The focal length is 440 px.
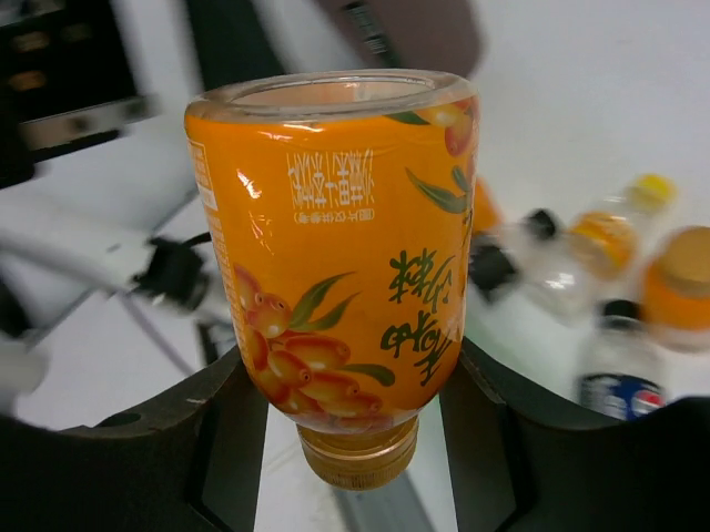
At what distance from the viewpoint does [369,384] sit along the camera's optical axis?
0.096 meters

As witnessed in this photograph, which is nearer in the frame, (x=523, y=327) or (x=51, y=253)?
(x=523, y=327)

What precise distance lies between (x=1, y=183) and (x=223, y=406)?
0.116m

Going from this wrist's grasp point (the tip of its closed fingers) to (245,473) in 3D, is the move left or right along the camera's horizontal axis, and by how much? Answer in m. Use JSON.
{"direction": "left", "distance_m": 0.026}

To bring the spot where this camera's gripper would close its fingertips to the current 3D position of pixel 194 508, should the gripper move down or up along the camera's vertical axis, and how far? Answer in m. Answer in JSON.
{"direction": "down", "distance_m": 0.018}

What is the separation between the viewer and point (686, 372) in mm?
330

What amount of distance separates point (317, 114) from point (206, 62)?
121 mm

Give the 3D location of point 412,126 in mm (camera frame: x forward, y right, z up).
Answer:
(73, 9, 24)

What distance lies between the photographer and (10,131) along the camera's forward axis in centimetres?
13.8

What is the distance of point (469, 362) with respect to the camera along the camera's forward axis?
0.351ft

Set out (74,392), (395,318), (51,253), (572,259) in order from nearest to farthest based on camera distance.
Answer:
(395,318) < (572,259) < (51,253) < (74,392)

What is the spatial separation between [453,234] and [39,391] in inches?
39.90

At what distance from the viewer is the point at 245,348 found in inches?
4.02

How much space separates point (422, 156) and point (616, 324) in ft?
1.103

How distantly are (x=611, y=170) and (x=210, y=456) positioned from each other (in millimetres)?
461

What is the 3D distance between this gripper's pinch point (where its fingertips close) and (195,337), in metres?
0.570

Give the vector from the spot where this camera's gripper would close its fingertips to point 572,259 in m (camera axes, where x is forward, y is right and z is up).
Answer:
(0.219, 0.182, 0.031)

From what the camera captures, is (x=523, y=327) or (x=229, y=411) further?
(x=523, y=327)

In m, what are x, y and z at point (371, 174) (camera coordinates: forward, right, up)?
(0.074, 0.002, 0.016)

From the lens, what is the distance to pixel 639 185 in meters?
0.371

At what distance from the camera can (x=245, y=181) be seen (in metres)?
0.077

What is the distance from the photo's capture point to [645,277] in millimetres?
304

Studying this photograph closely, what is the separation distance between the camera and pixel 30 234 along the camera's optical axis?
432 mm

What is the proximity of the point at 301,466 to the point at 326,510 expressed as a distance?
5.4 centimetres

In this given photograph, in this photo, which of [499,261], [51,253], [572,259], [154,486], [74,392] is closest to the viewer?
[154,486]

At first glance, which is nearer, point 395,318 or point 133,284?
point 395,318

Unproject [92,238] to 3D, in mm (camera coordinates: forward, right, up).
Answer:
(461, -285, 32)
